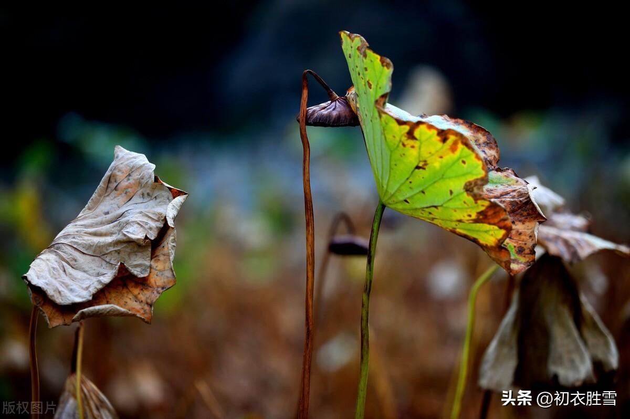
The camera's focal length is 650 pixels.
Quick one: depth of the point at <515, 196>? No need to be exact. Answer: 81 centimetres
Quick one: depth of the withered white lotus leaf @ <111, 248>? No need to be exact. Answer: 80 centimetres
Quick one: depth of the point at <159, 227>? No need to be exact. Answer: 79 centimetres
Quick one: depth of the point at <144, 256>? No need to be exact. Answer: 78 centimetres
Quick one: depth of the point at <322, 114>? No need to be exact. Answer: 78 centimetres
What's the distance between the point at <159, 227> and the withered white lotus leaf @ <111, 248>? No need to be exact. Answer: 7 centimetres
